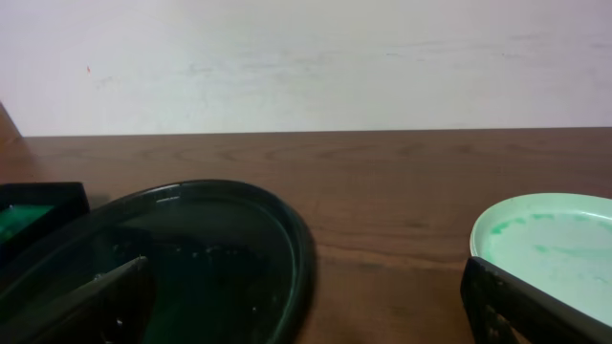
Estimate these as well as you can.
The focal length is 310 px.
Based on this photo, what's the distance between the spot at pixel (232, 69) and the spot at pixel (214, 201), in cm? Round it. Around 29 cm, point to point.
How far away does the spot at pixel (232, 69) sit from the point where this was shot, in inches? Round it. Estimated at 24 in.
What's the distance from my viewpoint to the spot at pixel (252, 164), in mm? Estimated at 542 mm.
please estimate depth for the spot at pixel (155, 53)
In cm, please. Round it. Roughly 63 cm from the viewpoint.
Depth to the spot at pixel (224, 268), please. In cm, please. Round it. The camera is 33 cm from the spot at pixel (224, 268).
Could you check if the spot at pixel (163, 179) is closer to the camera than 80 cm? Yes
